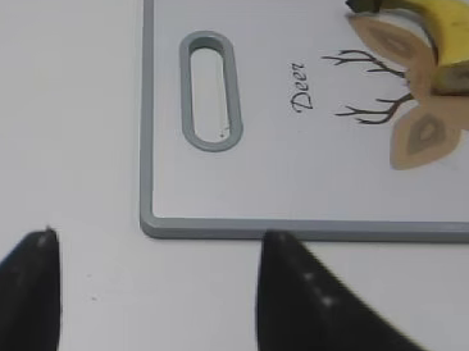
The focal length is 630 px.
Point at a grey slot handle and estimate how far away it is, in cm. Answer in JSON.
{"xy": [196, 40], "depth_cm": 47.3}
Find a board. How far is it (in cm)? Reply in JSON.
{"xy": [329, 151], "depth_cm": 40.7}
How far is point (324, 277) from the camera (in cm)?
10.0
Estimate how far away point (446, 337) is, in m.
0.336
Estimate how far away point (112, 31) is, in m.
0.488
